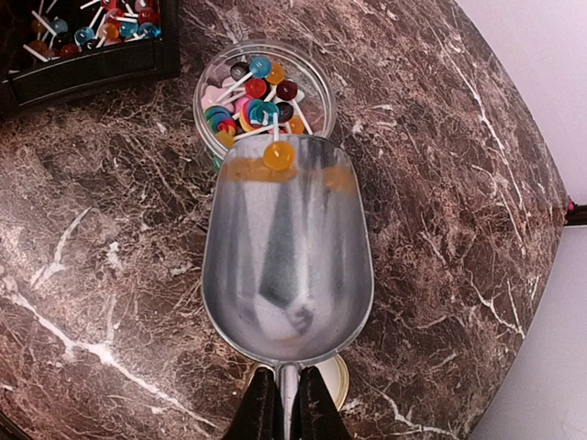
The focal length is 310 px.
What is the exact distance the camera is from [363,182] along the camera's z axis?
25.7 cm

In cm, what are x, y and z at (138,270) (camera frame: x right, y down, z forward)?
(-9.8, 3.4, 19.4)

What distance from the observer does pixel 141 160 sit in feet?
0.652

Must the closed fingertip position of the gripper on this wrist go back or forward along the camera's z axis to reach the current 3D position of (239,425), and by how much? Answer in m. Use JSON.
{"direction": "back", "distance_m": 0.032}

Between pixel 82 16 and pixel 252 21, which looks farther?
pixel 252 21

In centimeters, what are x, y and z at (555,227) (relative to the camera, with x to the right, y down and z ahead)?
(45.2, 1.2, 39.1)

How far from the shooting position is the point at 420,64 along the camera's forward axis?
29.5cm

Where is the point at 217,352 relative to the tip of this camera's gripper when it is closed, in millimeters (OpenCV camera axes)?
(-48, 42, 114)

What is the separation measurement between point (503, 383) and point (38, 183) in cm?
56.2

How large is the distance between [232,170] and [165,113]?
0.373ft

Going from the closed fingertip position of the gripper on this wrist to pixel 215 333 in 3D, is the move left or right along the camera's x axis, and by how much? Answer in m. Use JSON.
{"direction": "left", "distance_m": 0.050}

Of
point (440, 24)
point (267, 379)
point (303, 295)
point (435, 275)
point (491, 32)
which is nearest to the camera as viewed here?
point (267, 379)

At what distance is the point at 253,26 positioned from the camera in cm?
23.2

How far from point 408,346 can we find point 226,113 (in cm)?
25.3

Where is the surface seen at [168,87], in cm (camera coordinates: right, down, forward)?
(-8.6, -9.8, 20.7)

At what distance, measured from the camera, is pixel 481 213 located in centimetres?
31.1

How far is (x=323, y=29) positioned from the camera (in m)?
0.255

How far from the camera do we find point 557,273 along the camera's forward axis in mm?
385

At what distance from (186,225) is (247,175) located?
0.314ft

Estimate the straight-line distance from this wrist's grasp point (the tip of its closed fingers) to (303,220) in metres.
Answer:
0.058

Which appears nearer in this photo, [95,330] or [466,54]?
[95,330]

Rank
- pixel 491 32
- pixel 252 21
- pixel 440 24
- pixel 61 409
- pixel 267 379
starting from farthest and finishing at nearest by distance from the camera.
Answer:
pixel 491 32 → pixel 440 24 → pixel 252 21 → pixel 61 409 → pixel 267 379

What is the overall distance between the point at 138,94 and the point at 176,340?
178 mm

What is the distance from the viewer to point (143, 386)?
0.615 ft

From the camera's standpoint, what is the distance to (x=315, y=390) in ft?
0.249

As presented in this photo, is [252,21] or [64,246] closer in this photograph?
[64,246]

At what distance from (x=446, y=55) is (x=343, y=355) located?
355 mm
